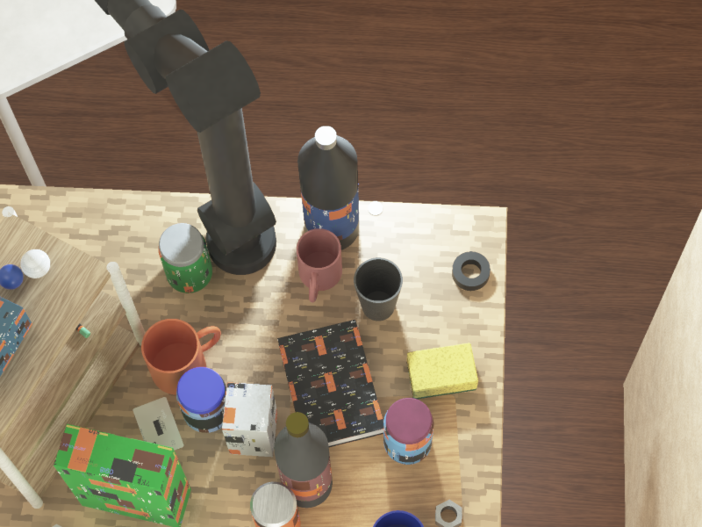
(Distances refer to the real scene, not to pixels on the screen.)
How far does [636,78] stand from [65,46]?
132.0 cm

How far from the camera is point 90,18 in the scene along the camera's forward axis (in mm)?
3108

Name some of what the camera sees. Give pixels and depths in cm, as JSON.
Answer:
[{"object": "book", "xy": [333, 382], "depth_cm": 234.1}, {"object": "cup", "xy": [378, 287], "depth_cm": 241.3}]

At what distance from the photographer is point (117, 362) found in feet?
7.785

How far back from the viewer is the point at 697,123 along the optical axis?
3508mm

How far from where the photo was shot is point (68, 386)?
87.04 inches

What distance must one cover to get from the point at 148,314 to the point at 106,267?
297mm

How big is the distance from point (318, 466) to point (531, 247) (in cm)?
138.4

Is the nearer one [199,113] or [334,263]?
[199,113]

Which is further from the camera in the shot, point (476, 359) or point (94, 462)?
point (476, 359)

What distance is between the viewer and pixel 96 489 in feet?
7.125

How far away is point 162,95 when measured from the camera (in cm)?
356.2

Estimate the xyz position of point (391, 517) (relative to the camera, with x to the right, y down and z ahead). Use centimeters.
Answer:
(5.9, 36.8, 223.2)

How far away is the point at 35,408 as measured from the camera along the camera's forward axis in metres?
2.199

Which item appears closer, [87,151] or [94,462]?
[94,462]

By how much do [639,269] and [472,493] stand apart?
3.966 feet

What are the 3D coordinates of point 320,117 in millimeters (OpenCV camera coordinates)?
(-69, -335, 3532)

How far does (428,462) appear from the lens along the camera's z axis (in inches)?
91.17
